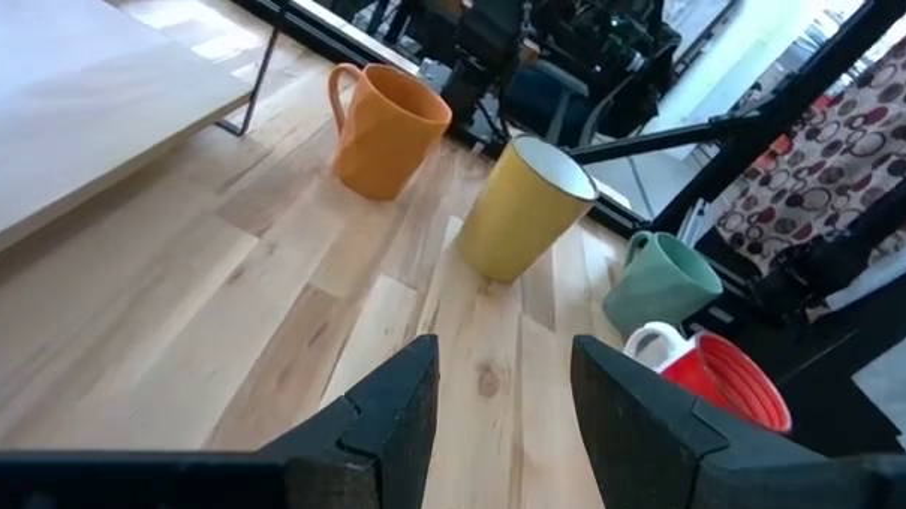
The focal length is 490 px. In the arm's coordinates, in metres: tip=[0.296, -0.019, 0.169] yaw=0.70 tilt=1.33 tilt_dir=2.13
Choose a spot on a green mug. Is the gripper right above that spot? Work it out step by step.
Green mug: pixel (668, 285)
Where the gripper would land: below the image
Gap right in the image ≈ 0.273 m
Gap up in the image ≈ 0.311 m
Image right, in the arm's axes = (cos(yaw), sin(yaw)) = (cos(0.70), sin(0.70)) = (0.765, 0.644)
Image up, in the arm's axes = (-sin(yaw), cos(yaw)) = (-0.644, 0.765)
Move = gap right × image right + gap up × image up = 0.273 × (0.765, 0.644) + 0.311 × (-0.644, 0.765) = (0.009, 0.414) m
New position = tip + move = (0.296, -0.019) + (0.009, 0.414) = (0.305, 0.395) m
Length of the move = √(0.009² + 0.414²) = 0.414 m
Lined up (within 0.02 m)? 0.414 ≥ 0.02, so no
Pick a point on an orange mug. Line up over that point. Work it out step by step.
Orange mug: pixel (393, 126)
Where the gripper would land: below the image
Gap right in the image ≈ -0.035 m
Gap up in the image ≈ 0.331 m
Image right, in the arm's axes = (cos(yaw), sin(yaw)) = (cos(0.70), sin(0.70)) = (0.765, 0.644)
Image up, in the arm's axes = (-sin(yaw), cos(yaw)) = (-0.644, 0.765)
Move = gap right × image right + gap up × image up = -0.035 × (0.765, 0.644) + 0.331 × (-0.644, 0.765) = (-0.240, 0.231) m
New position = tip + move = (0.296, -0.019) + (-0.240, 0.231) = (0.056, 0.212) m
Length of the move = √((-0.240)² + 0.231²) = 0.333 m
Lined up before moving (within 0.02 m)? 0.333 ≥ 0.02, so no
